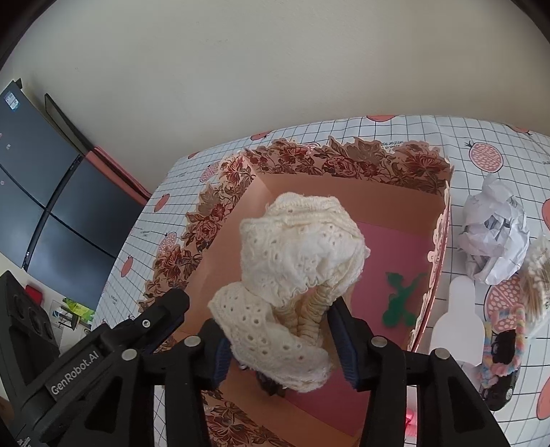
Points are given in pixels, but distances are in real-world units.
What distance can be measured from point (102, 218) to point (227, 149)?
1.140 meters

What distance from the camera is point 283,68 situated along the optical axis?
0.401 m

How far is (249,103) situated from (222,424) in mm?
619

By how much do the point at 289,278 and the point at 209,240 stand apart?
0.174 metres

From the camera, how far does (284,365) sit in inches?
3.39

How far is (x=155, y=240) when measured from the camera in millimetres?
494

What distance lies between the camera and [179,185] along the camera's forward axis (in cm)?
60.0

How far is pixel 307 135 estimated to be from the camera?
416 millimetres

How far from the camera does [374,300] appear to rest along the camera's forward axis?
0.633 feet

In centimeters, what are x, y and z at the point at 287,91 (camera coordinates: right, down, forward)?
(2.6, -31.1, 45.2)

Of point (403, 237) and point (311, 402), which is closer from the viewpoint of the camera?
point (311, 402)

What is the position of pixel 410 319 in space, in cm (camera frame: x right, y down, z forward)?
(12.3, 8.5, 16.0)

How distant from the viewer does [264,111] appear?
0.530 m

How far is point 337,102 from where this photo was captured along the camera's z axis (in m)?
0.427

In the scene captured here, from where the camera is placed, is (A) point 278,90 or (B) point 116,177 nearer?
(A) point 278,90

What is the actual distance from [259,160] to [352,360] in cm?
23.0

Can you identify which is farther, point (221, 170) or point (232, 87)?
point (232, 87)

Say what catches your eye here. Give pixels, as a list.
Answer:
- cream lace scrunchie (297, 261)
